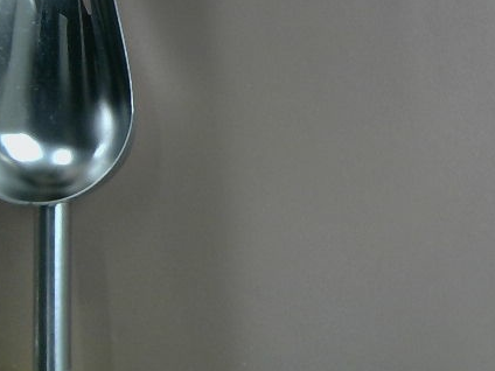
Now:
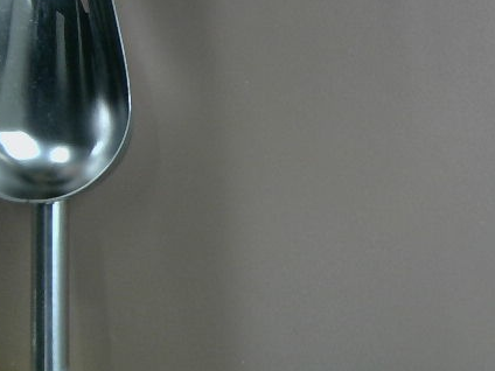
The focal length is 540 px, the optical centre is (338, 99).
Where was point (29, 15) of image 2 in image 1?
[32, 18]
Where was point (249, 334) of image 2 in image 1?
[250, 336]
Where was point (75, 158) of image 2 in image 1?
[77, 160]
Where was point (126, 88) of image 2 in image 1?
[129, 90]
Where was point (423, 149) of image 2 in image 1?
[424, 152]
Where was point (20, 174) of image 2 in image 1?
[22, 176]
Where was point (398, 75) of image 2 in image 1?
[400, 77]
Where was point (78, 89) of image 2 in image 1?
[81, 91]
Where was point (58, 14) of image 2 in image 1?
[62, 16]
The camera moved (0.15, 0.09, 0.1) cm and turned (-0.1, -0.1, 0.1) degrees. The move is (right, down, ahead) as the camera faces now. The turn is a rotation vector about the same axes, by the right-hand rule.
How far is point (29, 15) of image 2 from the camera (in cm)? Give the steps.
Same point in image 1: (32, 18)
Lens distortion: small
With the camera's turn undone = (32, 18) rotated by (0.1, 0.1, -0.1) degrees = (33, 18)
Disparity in x = 33 - 29 = 4 px, too small to triangulate
Depth by eye ≈ 31.9 cm
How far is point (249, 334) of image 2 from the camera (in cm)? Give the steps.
Same point in image 1: (250, 336)
Lens distortion: small
With the camera's turn undone = (250, 336) rotated by (0.1, 0.1, -0.1) degrees = (251, 335)
Disparity in x = 251 - 249 = 2 px, too small to triangulate
Depth by eye ≈ 34.9 cm
